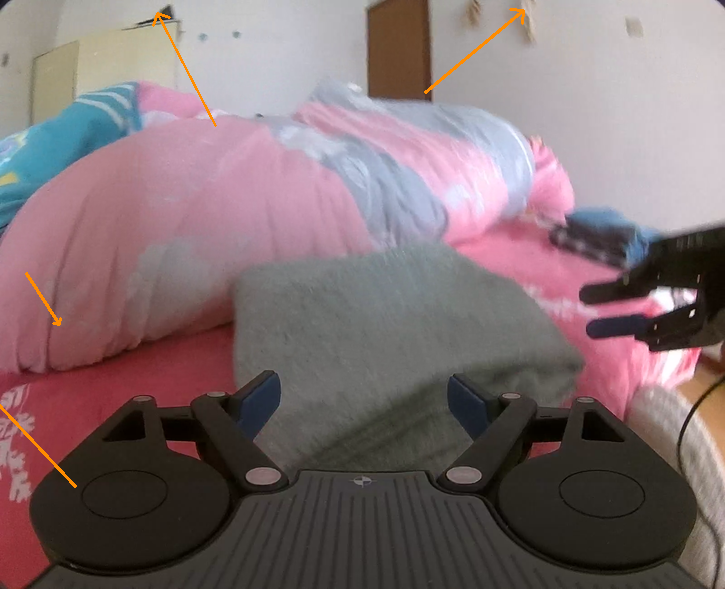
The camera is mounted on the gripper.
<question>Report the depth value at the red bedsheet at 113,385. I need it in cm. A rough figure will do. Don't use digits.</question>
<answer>twenty-four centimetres</answer>
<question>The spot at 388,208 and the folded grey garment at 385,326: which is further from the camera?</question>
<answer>the spot at 388,208</answer>
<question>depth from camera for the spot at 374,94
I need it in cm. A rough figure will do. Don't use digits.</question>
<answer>two hundred fifty-nine centimetres</answer>
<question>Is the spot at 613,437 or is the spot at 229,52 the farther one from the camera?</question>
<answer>the spot at 229,52</answer>
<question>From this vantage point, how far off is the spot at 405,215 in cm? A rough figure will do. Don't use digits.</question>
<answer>forty-seven centimetres</answer>
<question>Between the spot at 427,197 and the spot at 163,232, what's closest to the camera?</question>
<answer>the spot at 163,232</answer>
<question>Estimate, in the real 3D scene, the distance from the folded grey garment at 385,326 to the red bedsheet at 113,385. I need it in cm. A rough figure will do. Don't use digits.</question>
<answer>twenty-five centimetres</answer>
